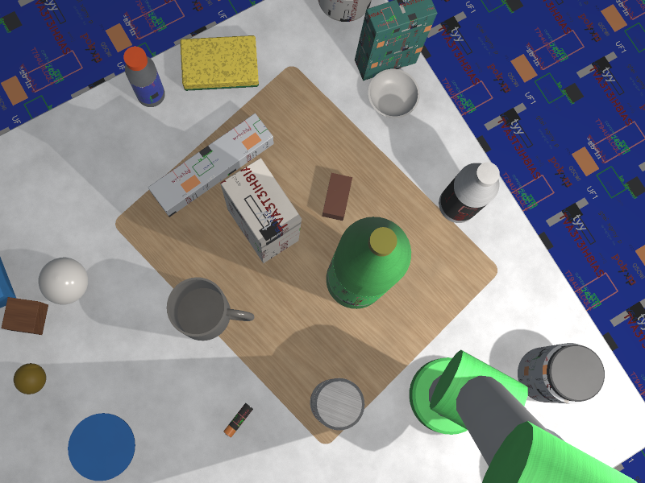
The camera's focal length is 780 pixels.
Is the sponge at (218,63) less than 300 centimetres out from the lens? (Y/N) Y
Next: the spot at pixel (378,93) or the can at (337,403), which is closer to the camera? can at (337,403)
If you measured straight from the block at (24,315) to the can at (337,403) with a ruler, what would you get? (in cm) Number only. 44.9
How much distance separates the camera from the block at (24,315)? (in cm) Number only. 108.1
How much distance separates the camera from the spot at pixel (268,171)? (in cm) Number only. 101.9
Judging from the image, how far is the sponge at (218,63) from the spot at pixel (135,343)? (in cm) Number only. 43.5
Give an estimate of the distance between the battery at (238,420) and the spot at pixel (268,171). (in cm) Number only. 35.5
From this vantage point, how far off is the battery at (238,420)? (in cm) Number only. 110.0
